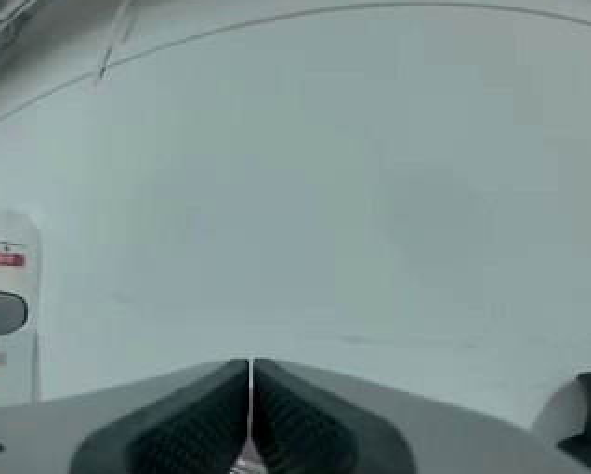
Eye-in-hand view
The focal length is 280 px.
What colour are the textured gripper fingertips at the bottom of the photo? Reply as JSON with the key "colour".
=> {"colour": "black"}
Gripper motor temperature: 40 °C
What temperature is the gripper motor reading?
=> The gripper motor is reading 40 °C.
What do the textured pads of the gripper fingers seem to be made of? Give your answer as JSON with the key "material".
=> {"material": "rubber"}
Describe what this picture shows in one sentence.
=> A two-fingered gripper points at a mostly empty, pale surface, with part of a white object bearing a small red label at the left edge and a dark object at the lower right.
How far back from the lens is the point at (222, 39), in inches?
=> 36.8 inches
